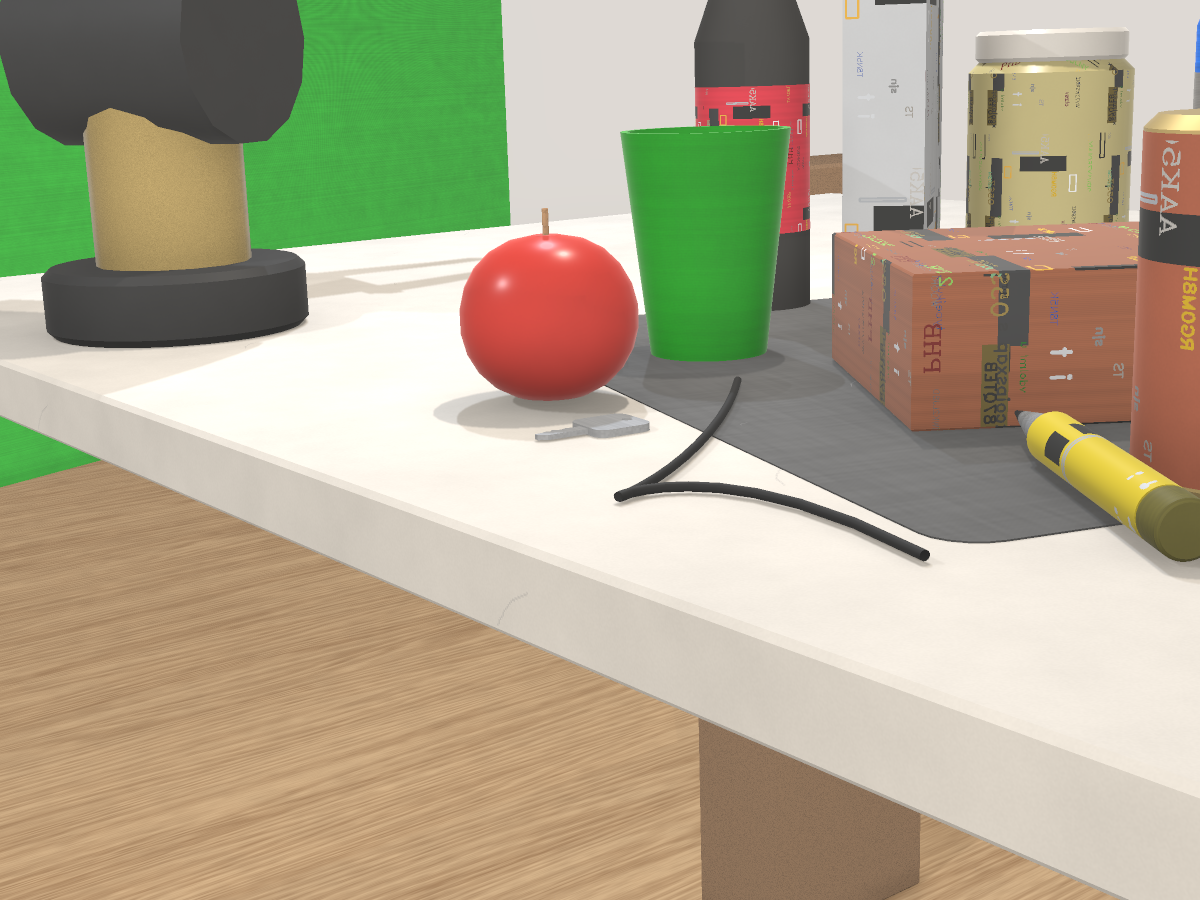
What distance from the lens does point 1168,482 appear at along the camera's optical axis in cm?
44.0

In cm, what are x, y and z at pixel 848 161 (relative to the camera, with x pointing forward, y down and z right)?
(76.0, -13.1, 11.3)

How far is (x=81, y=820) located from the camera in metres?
2.47

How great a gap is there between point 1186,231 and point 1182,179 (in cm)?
1.4

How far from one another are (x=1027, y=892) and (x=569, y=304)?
5.805 feet

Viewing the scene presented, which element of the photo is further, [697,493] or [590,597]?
[697,493]

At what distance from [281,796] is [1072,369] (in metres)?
2.13

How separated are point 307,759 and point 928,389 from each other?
2.23m

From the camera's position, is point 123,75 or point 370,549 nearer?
point 370,549

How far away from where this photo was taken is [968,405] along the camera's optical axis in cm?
58.3

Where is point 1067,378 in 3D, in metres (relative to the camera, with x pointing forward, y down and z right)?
(0.583, -0.025, 0.163)

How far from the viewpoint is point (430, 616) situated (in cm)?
334.2

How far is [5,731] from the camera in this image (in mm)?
2821

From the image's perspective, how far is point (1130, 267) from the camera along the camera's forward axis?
0.57 meters

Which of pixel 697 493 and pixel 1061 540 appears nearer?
pixel 1061 540

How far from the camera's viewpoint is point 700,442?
56.7cm

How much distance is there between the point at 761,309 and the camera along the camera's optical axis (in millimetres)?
735

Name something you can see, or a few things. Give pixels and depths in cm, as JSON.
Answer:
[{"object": "cup", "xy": [707, 235], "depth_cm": 71.3}]
